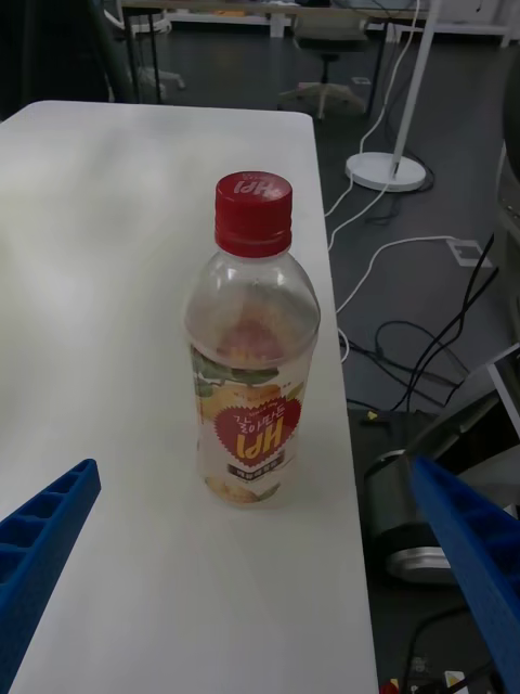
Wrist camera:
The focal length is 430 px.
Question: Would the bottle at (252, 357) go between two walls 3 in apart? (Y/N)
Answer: Y

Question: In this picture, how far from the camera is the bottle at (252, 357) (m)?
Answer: 0.187 m

